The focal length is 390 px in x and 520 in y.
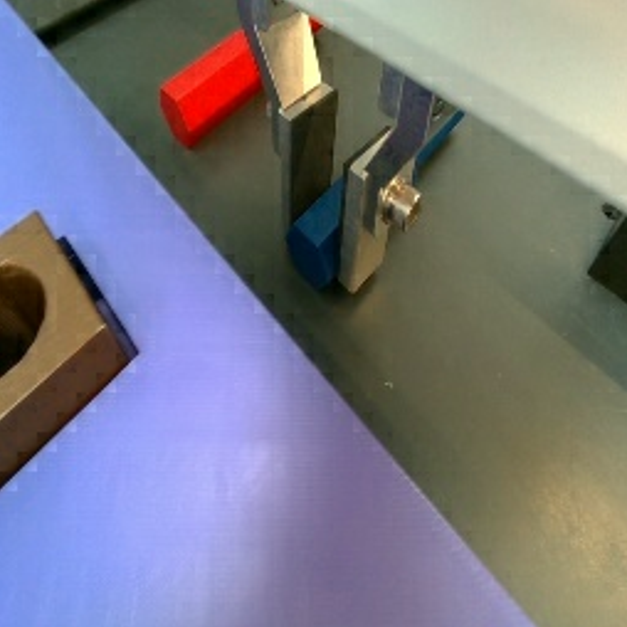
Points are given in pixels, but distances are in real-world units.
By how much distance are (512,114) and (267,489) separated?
61 mm

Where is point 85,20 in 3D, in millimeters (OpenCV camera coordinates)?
(-138, -133, 230)

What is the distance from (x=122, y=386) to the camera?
73mm

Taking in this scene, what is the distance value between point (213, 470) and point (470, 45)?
6.9 centimetres

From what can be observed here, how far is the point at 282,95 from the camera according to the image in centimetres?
12.7

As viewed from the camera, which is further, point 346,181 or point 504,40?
point 346,181

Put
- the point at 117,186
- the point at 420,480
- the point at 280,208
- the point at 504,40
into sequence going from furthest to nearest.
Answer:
1. the point at 280,208
2. the point at 420,480
3. the point at 117,186
4. the point at 504,40

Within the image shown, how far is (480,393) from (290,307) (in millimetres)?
70

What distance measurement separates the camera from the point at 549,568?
0.359 feet

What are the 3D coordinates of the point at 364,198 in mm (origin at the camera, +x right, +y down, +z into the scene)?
(15, -26, 117)

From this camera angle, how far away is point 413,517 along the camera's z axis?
0.064m

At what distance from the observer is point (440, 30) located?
0.065 metres

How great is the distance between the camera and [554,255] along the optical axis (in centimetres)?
15.7

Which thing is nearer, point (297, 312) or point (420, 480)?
point (420, 480)

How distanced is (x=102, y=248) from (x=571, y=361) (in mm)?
150

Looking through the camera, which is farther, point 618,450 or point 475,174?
point 475,174

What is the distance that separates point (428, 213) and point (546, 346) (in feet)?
0.197

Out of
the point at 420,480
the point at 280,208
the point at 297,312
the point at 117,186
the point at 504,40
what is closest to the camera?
the point at 504,40

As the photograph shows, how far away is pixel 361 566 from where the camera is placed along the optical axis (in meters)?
0.061

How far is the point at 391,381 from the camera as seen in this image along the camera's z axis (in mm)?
133

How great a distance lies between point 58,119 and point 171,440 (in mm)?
83

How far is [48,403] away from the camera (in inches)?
2.60

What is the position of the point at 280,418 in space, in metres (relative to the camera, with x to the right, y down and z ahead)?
(-0.006, 0.014, 0.071)
